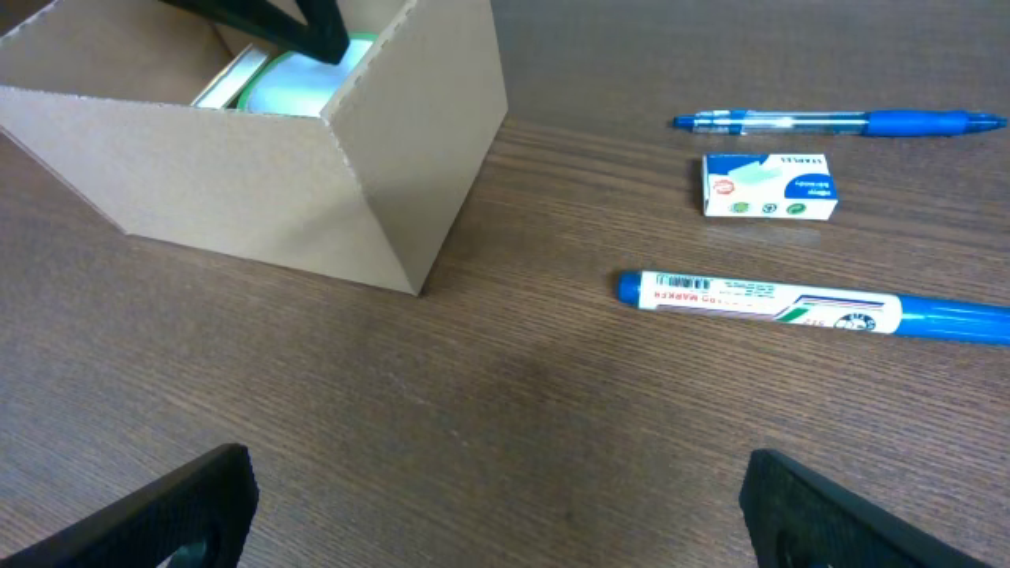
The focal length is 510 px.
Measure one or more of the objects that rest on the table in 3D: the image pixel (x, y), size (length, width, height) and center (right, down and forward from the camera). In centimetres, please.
- white blue eraser: [789, 186]; [5.3, 2.9, 1.6]; [11.7, -4.2, 23.3] cm

